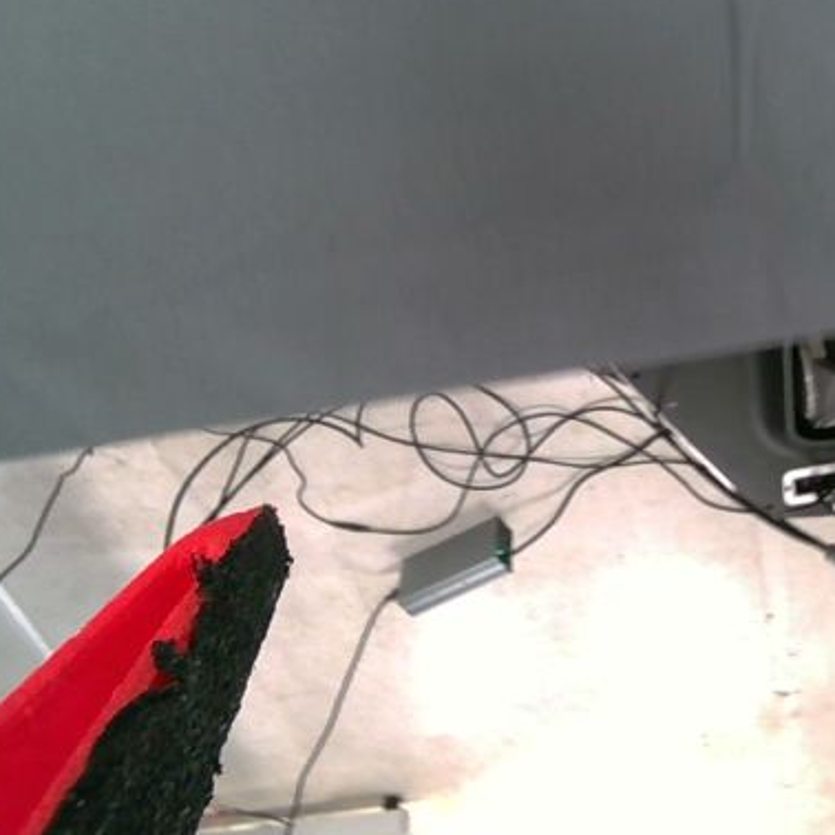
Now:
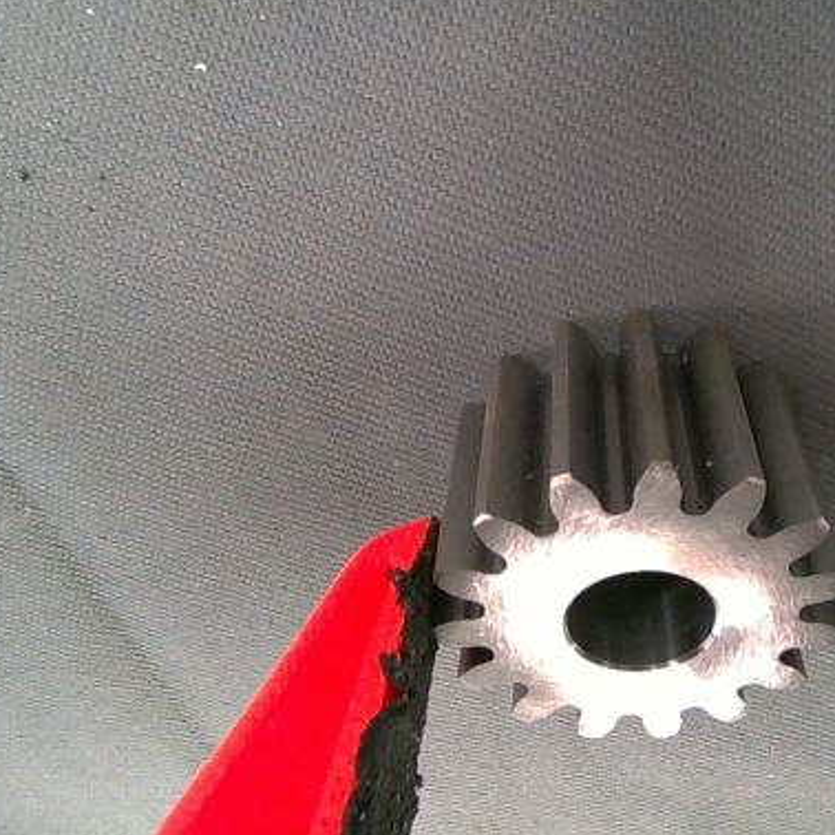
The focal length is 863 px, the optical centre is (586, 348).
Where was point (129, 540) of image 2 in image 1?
out of view
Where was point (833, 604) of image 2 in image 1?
on the gripper
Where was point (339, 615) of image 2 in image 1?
on the gripper
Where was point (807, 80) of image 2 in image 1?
out of view
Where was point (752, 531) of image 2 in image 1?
out of view
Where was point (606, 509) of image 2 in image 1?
out of view
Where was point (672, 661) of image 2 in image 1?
out of view
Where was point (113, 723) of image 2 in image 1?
out of view
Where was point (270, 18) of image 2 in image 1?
out of view
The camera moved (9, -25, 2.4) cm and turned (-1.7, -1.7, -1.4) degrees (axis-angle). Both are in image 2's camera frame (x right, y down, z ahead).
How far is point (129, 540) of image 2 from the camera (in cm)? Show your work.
Match in image 1: out of view, so can't triangulate
Depth by eye ≈ 11.1 cm
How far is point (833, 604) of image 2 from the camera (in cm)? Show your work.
Match in image 1: it moves with the camera, so can't triangulate
Depth by eye ≈ 8.9 cm
